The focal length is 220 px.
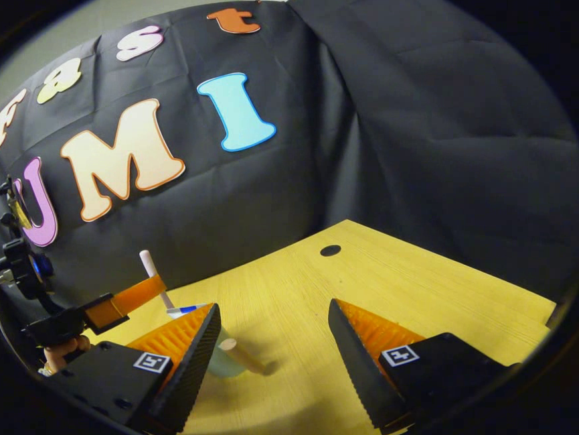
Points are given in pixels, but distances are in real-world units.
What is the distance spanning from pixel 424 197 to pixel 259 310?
633 mm

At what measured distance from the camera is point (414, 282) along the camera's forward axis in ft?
1.027

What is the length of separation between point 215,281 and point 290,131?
55.3 cm

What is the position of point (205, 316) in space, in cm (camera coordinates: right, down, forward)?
(-5.3, 7.3, 11.8)

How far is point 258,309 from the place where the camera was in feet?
1.292

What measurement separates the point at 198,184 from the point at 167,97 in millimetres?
336

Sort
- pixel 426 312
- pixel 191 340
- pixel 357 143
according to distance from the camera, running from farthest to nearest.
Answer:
pixel 357 143 > pixel 426 312 > pixel 191 340

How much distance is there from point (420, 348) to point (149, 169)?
650mm

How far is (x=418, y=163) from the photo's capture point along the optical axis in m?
0.588

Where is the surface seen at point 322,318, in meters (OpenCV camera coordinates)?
(0.059, 0.191, 0.319)

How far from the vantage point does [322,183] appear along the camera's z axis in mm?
688

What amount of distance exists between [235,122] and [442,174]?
653 millimetres

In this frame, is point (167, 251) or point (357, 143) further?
point (357, 143)

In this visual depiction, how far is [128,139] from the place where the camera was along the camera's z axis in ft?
1.456

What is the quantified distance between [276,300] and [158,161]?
0.505m

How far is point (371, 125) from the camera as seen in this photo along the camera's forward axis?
0.668 meters

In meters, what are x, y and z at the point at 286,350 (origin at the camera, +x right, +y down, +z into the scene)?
(0.000, 0.230, 0.270)

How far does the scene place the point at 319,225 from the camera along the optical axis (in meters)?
0.709

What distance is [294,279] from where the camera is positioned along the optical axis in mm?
468

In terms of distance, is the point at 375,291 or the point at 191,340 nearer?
the point at 191,340

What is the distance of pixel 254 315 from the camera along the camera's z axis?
0.379 metres

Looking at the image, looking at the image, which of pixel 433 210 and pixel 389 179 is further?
pixel 389 179

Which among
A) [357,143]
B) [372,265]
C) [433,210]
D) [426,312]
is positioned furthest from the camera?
[357,143]
